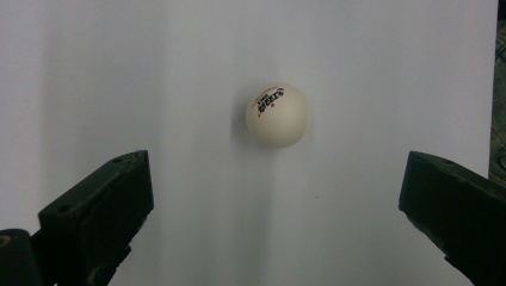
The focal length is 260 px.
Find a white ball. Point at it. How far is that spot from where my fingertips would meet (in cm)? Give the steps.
Where the fingertips would meet: at (275, 160), depth ≈ 11.4 cm
White ball: at (277, 114), depth ≈ 14.5 cm
Ahead = object depth - fingertip depth = 14.5 - 11.4 = 3.1 cm
Right of the fingertips ≈ 0.4 cm
Down from the fingertips ≈ -2.3 cm
Straight-line distance = √(ahead² + right² + down²) = √(3.1² + 0.4² + (-2.3)²) = 3.9 cm
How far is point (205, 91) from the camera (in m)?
0.181
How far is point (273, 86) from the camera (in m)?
0.152
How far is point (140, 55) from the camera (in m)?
0.177
